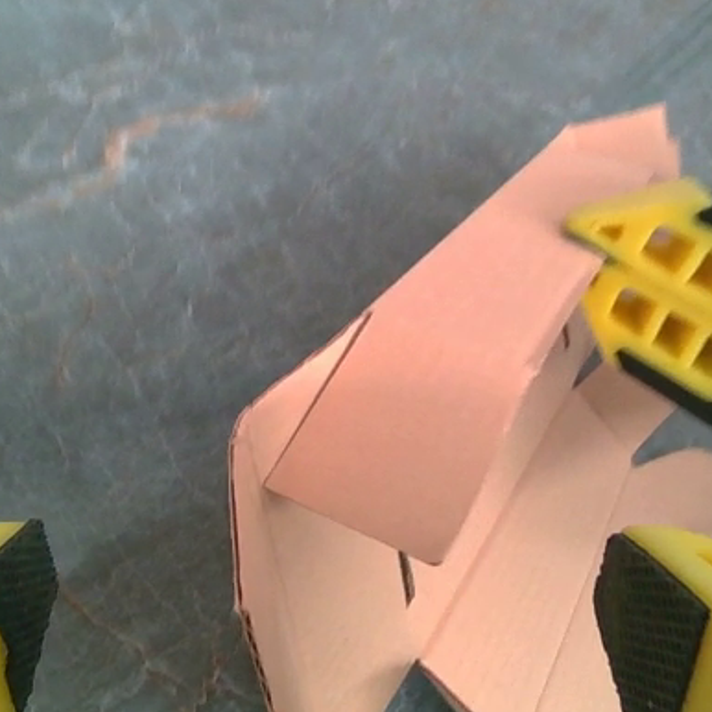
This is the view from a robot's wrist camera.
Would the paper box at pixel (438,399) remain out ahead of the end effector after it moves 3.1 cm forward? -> Yes
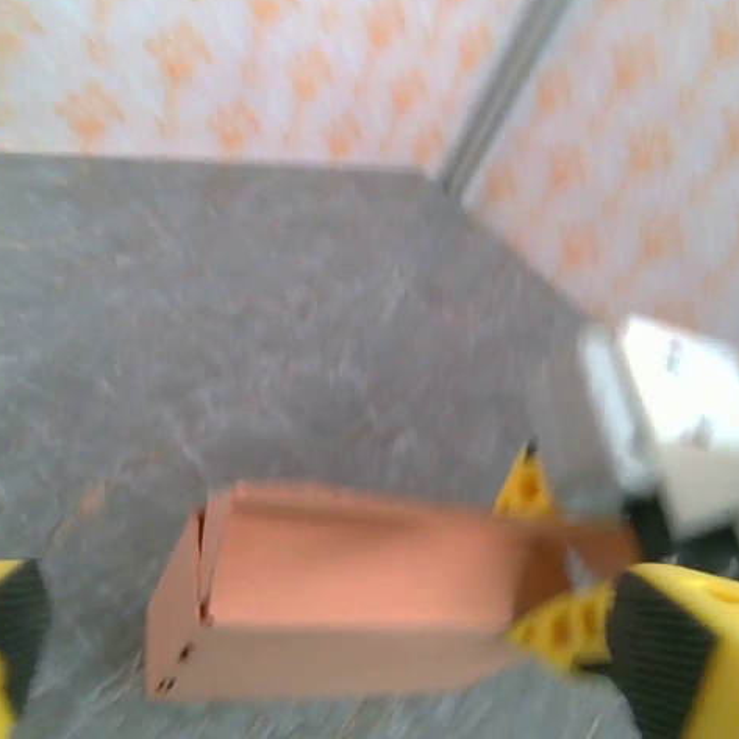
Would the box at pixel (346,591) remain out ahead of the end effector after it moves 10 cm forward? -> No
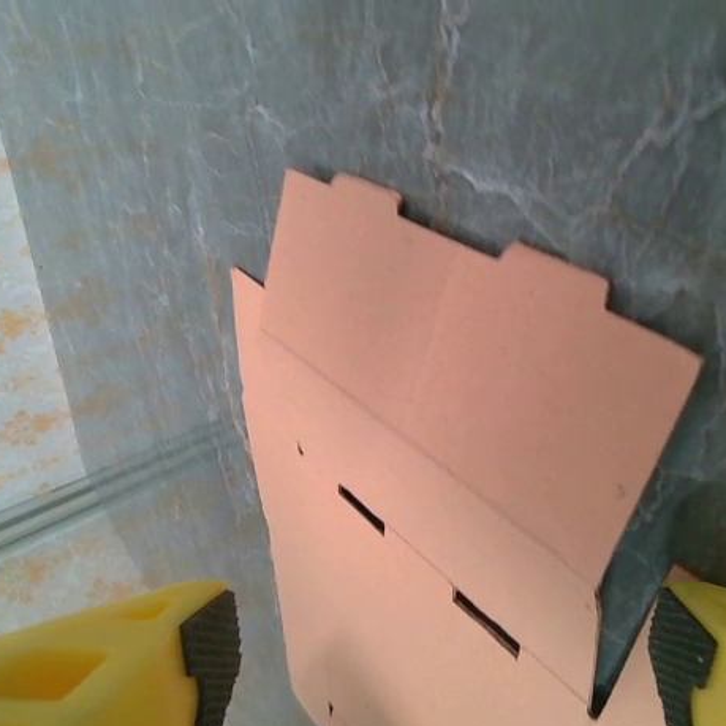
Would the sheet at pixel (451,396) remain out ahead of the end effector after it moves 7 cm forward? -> No
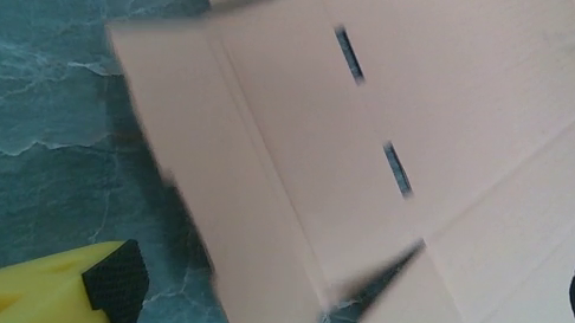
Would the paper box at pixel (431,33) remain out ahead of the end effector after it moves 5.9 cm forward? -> Yes
